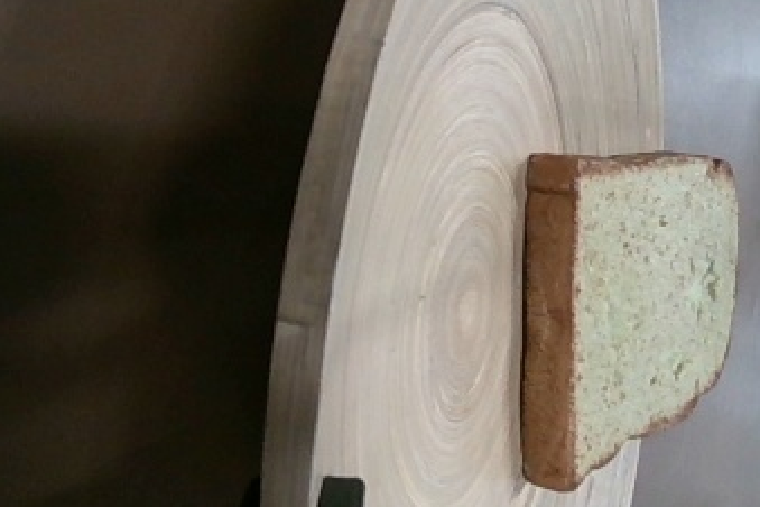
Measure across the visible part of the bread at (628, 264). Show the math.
Actual size ≈ 10.5 cm
Edge pixels: (628, 155), (628, 440)
Size in the image = 440 - 155 = 285 px
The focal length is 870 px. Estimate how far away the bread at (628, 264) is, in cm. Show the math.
Depth = focal length × actual size / size in the image = 870 × 10.5 / 285 = 32.1 cm
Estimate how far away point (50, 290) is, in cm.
15.2
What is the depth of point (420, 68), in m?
0.217
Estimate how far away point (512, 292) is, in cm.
29.0
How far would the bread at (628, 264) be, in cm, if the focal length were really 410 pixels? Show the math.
Depth = focal length × actual size / size in the image = 410 × 10.5 / 285 = 15.1 cm
